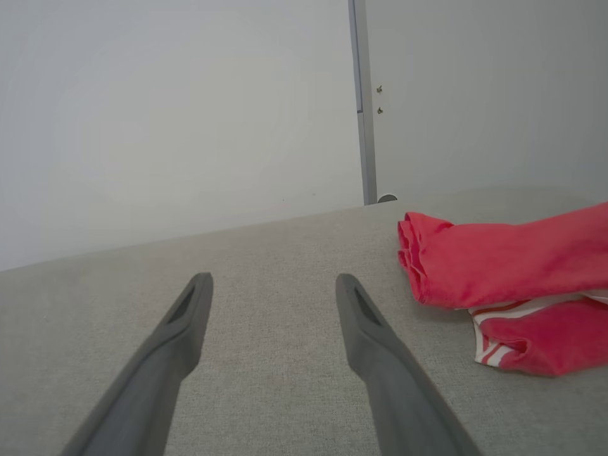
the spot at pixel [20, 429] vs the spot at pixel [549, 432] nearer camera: The spot at pixel [549, 432]
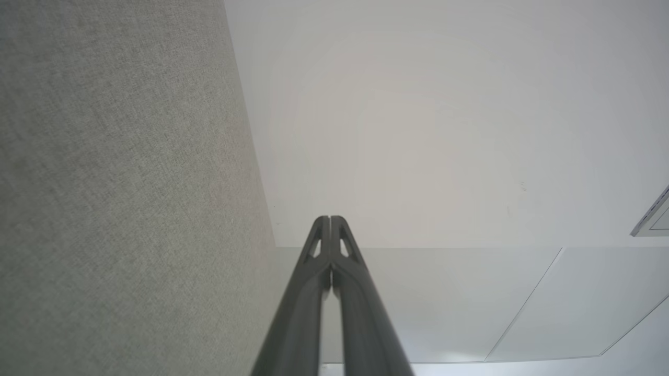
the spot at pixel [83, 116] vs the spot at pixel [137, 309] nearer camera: The spot at pixel [83, 116]
